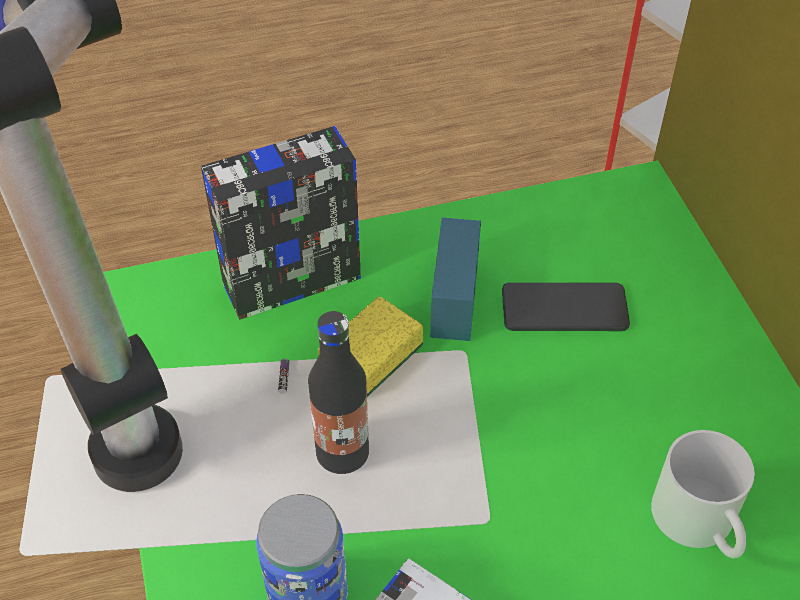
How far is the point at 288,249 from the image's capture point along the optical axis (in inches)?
52.05

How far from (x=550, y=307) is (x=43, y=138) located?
0.663 metres

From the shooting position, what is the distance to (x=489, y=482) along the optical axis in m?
1.230

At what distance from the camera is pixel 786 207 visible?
1255 mm

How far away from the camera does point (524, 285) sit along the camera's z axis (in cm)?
140.2

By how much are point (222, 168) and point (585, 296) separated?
1.558 ft

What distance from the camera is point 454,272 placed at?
4.344ft

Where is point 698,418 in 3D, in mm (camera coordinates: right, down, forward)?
(344, 137, 1284)

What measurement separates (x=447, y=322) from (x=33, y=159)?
0.547 m

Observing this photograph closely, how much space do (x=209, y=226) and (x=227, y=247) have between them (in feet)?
4.140

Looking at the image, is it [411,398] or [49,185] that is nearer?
[49,185]

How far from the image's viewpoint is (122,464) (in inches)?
47.39

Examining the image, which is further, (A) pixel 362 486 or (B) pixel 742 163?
(B) pixel 742 163

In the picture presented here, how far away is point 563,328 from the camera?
4.463ft

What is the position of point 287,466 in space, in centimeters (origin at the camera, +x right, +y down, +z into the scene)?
(-12.5, 18.6, 124.2)

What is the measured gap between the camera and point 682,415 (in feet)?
4.222

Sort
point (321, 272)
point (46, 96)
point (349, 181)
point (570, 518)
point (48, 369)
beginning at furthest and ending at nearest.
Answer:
1. point (48, 369)
2. point (321, 272)
3. point (349, 181)
4. point (570, 518)
5. point (46, 96)
